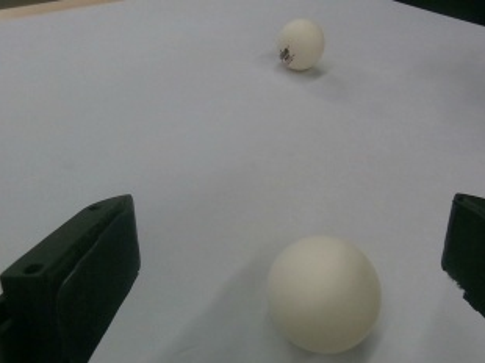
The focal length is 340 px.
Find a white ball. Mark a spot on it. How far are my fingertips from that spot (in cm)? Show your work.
Where the fingertips would meet: at (286, 207), depth ≈ 11.2 cm
White ball: at (323, 288), depth ≈ 10.6 cm
Ahead = object depth - fingertip depth = 10.6 - 11.2 = -0.6 cm
Right of the fingertips ≈ 1.1 cm
Down from the fingertips ≈ 2.5 cm
Straight-line distance = √(ahead² + right² + down²) = √((-0.6)² + 1.1² + 2.5²) = 2.8 cm
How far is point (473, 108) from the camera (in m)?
0.27
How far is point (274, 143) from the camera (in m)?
0.22
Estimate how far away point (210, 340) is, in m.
0.13
